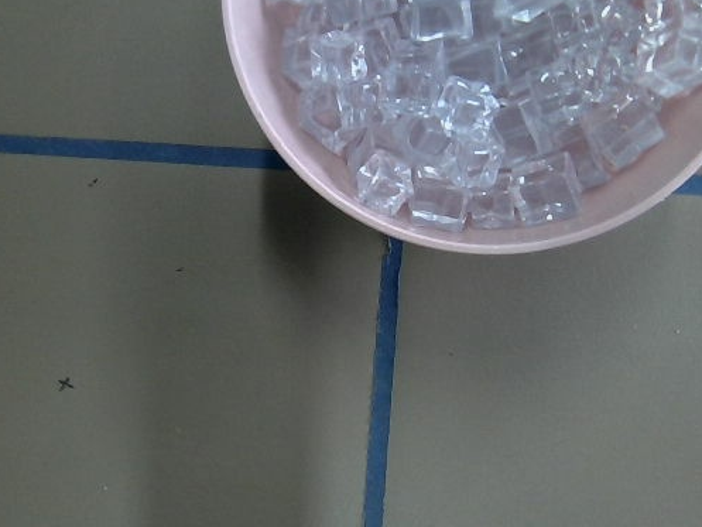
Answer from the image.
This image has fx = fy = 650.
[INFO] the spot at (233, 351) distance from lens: 13 inches
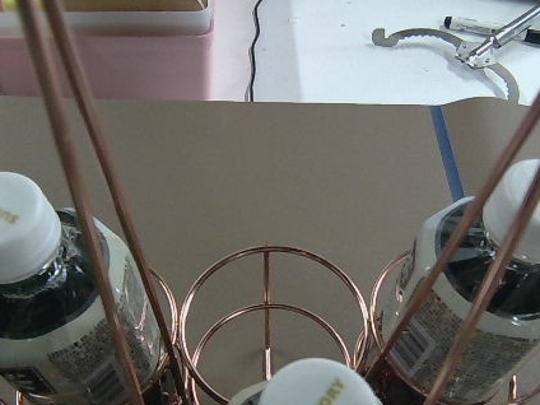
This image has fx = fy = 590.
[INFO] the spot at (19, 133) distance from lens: 20 inches
